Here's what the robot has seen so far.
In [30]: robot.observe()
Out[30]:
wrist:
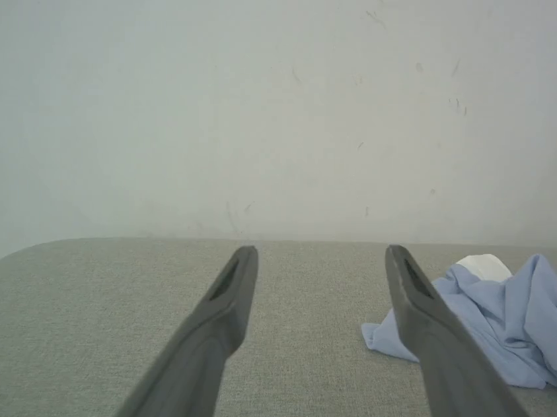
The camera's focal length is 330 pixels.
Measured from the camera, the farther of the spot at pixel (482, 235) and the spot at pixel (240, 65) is the spot at pixel (482, 235).
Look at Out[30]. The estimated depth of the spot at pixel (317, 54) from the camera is 52 centimeters.
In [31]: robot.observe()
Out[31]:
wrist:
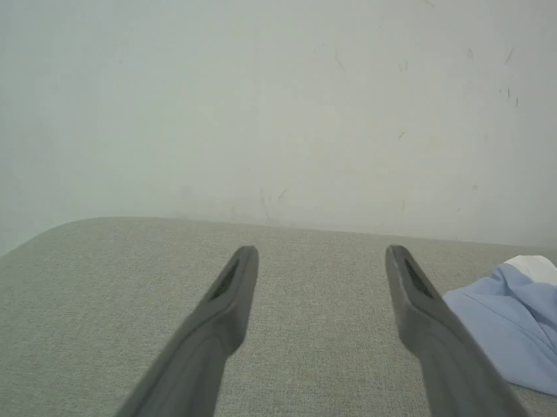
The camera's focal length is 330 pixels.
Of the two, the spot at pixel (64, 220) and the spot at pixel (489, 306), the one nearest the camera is the spot at pixel (489, 306).
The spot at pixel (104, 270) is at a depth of 38 centimeters.
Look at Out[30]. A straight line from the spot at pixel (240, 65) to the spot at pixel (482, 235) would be 58 centimeters long.
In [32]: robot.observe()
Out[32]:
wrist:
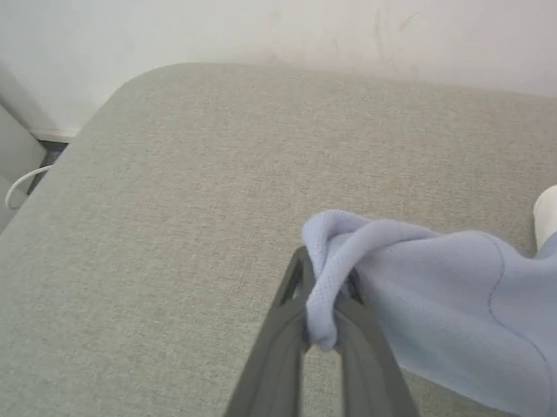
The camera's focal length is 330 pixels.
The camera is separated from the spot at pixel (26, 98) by 84 centimeters.
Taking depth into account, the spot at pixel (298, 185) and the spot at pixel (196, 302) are 11 centimeters apart.
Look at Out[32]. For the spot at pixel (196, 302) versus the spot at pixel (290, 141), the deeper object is the spot at pixel (290, 141).
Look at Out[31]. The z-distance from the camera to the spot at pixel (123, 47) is 56 centimeters.
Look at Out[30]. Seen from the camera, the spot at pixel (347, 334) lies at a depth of 29 centimeters.
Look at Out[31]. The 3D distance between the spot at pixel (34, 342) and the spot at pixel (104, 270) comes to 10 centimeters.
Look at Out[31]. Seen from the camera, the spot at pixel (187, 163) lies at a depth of 63 centimeters.
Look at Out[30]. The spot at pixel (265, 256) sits 44 centimeters from the camera.
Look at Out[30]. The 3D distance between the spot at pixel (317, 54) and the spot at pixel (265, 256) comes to 33 centimeters.
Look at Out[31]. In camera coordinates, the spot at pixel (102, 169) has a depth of 67 centimeters.
